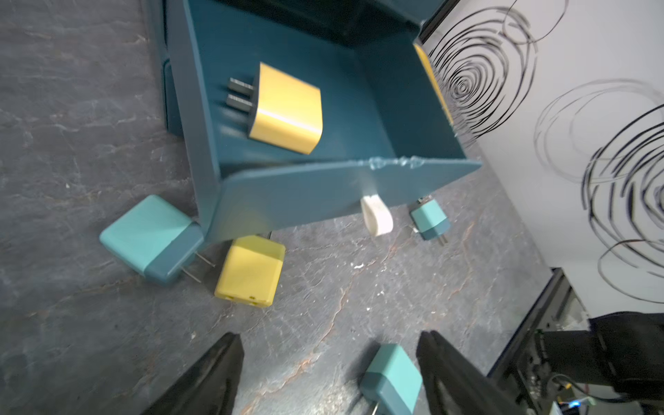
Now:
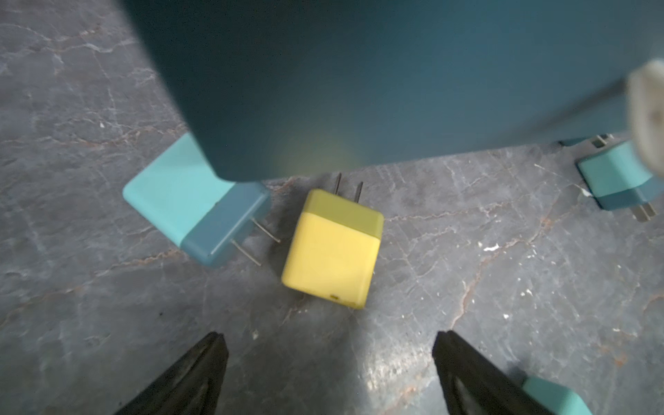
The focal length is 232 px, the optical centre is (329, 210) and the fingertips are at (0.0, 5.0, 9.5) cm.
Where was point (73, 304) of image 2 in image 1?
[37, 325]
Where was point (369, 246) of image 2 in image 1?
[275, 265]
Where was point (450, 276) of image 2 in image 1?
[332, 286]
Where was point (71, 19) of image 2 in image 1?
[42, 104]
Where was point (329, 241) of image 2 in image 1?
[249, 263]
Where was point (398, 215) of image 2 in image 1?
[298, 247]
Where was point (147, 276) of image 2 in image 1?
[104, 299]
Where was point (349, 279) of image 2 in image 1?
[262, 286]
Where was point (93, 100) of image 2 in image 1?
[60, 167]
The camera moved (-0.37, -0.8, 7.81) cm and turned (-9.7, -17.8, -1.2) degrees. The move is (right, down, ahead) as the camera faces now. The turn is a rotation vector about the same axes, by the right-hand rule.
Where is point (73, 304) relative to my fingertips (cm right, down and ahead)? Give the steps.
Same point in image 1: (37, 325)
Lens distortion: small
Corrected for the turn = (37, 325) rotated by (9.7, 17.8, 1.2) degrees = (182, 254)
Parallax in x = 182 − 73 = 109 px
Pixels from centre = 182 − 329 = -147 px
Depth = (focal length × move right − pixels from centre × move ahead) / parallax = (232 × (-0.37) − (-147) × 7.81) / 109 = (-85.84 − (-1148.07)) / 109 = 1062.23 / 109 = 9.7 cm
Right of the camera ≈ -10.7 cm
Down from the camera ≈ 3.7 cm
Offset = (right, down, depth) − fingertips = (-10.7, 3.7, 9.7) − (0.0, 5.0, 9.5) = (-10.7, -1.3, 0.2) cm
Is that point where the fingertips would close? no
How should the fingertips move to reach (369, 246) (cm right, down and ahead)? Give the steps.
Same point in image 1: (275, 265)
Lens distortion: small, but non-square pixels can throw off triangulation
Depth by eye ≈ 11.1 cm
Right of the camera = (x − centre x) × depth / focal length = (369 − 329) × 11.1 / 232 = 1.9 cm
Down from the camera = (y − centre y) × depth / focal length = (246 − 210) × 11.1 / 232 = 1.7 cm
Offset = (right, down, depth) − fingertips = (1.9, 1.7, 11.1) − (0.0, 5.0, 9.5) = (1.9, -3.3, 1.6) cm
Is that point where the fingertips would close? no
